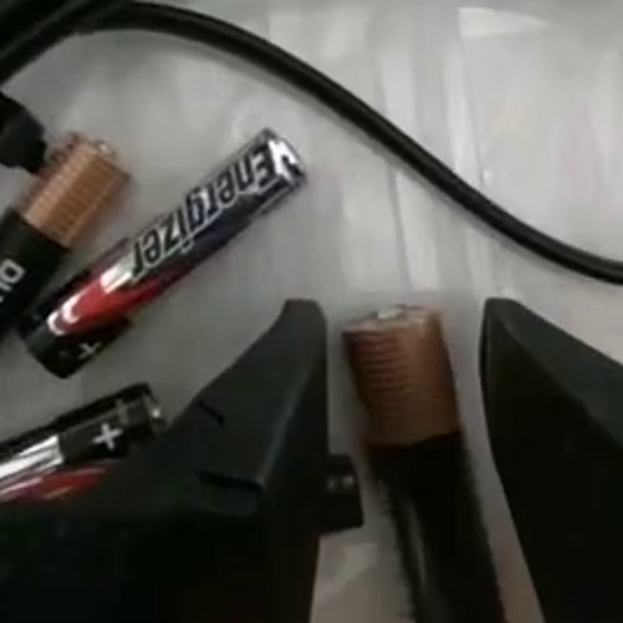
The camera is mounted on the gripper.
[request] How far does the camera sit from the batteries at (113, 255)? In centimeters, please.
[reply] 10.2 cm
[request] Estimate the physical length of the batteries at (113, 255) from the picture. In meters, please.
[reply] 0.044 m
